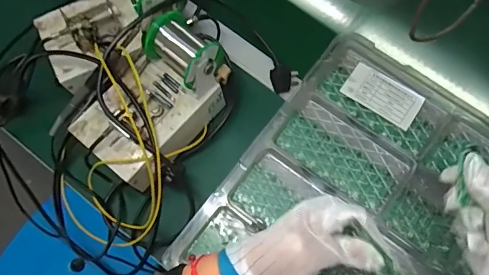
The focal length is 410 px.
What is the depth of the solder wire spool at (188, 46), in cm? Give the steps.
Endpoints: (149, 24), (216, 74)
Actual size: about 10.8 cm
Size in the image = sqrt((216 - 149)^2 + (74 - 24)^2) = 84 px
Distance = focal length * actual size / size in the image = 410 * 10.8 / 84 = 52.7 cm
